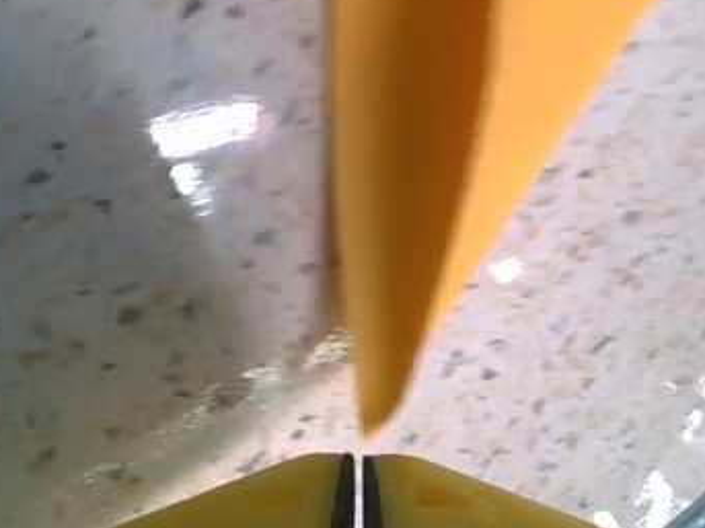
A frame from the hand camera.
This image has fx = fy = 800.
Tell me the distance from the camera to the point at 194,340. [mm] Looks like 89 millimeters.
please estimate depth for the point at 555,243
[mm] It's roughly 128 millimeters from the lens.
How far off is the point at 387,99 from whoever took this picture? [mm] That's 85 millimeters.
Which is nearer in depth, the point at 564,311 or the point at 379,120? That would be the point at 379,120.
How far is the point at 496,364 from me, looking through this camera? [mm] The point at 496,364 sits about 134 millimeters away.
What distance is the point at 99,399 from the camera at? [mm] Depth: 85 millimeters.
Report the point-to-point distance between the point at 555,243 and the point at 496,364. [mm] That's roughly 22 millimeters.
